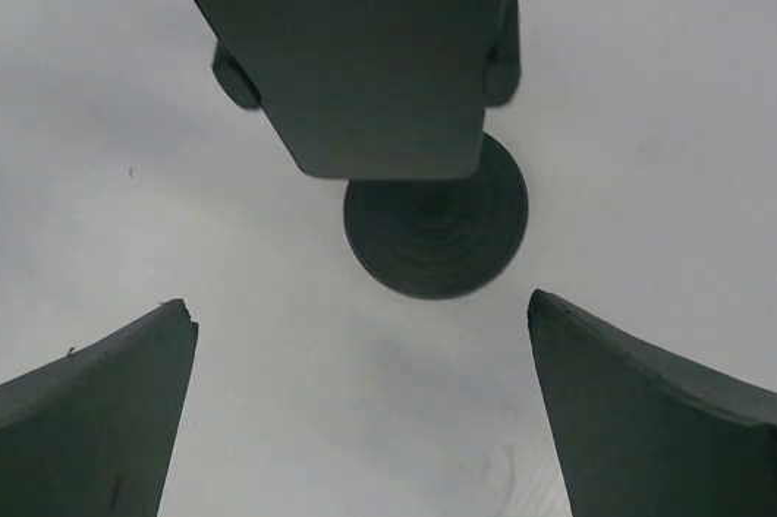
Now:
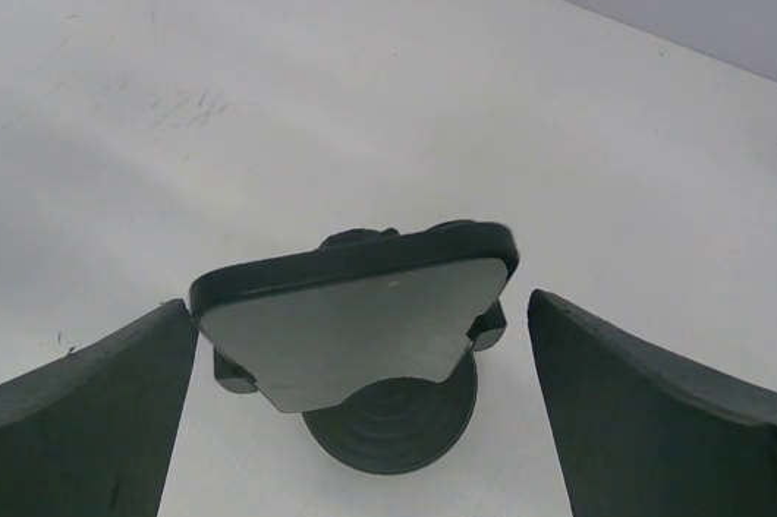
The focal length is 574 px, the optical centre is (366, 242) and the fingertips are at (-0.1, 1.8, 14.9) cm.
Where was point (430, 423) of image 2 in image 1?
[475, 249]
